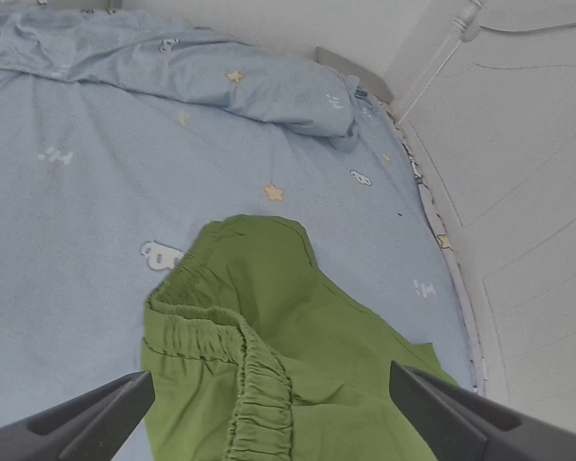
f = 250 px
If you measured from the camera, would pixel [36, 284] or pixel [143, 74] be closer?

It looks like pixel [36, 284] is nearer.

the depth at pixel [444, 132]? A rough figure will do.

The depth is 67 centimeters.

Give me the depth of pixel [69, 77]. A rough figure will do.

Its depth is about 36 centimeters.

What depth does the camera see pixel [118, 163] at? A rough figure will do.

Roughly 31 centimeters.

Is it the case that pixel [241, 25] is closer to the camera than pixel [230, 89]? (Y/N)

N

